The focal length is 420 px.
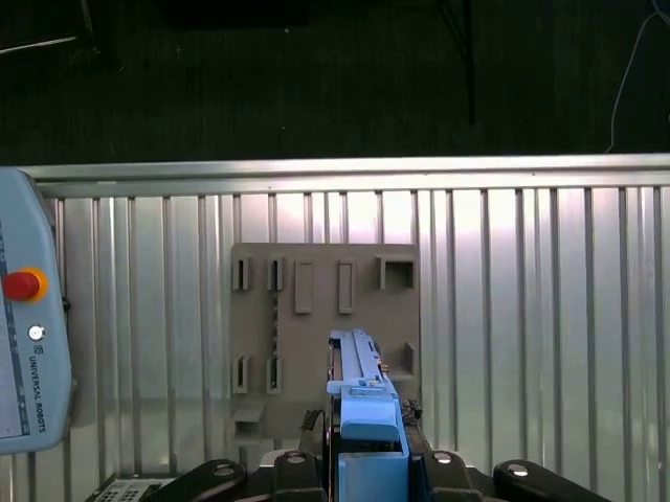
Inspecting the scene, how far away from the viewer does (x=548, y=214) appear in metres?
0.47

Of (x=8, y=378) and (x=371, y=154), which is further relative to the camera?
(x=371, y=154)

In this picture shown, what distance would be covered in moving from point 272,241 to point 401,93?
0.99 m

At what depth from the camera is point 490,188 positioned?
0.47m

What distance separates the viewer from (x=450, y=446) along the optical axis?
46.3cm

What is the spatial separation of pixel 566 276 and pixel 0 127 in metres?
1.59

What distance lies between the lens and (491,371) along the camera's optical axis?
46.4 centimetres

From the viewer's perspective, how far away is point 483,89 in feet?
4.21

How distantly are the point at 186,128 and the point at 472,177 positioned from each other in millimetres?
1067

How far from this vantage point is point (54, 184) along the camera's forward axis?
46.1cm

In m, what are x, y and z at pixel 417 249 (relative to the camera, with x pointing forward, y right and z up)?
(0.457, 0.090, 0.007)

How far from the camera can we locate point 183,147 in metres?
1.28

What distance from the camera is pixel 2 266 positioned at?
0.42m

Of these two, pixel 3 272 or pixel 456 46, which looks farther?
pixel 456 46

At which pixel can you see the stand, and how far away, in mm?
(314,325), 451 mm

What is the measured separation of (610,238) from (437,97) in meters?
0.94

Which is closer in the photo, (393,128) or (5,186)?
(5,186)

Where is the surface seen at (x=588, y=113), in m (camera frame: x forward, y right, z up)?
(1.292, 0.800, 0.449)
